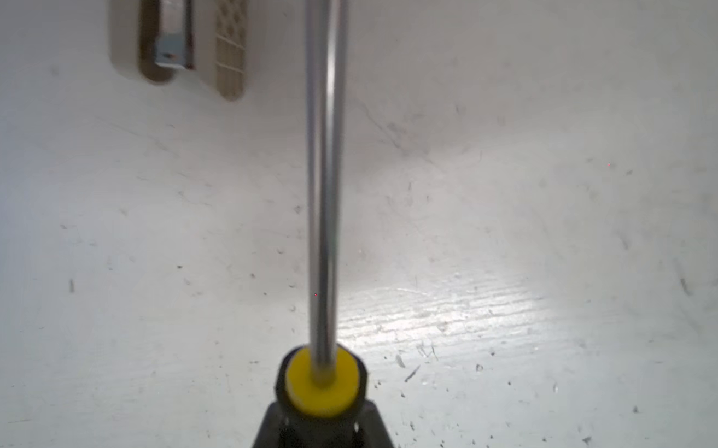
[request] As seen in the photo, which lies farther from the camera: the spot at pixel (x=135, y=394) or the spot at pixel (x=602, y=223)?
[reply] spot at pixel (x=135, y=394)
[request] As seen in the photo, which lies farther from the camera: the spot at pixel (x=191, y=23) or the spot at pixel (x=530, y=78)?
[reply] spot at pixel (x=530, y=78)
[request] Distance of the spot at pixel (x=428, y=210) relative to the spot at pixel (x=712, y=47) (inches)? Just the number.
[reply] 4.5
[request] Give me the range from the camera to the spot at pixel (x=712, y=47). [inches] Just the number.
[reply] 5.8
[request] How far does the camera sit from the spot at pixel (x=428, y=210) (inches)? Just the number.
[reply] 6.6
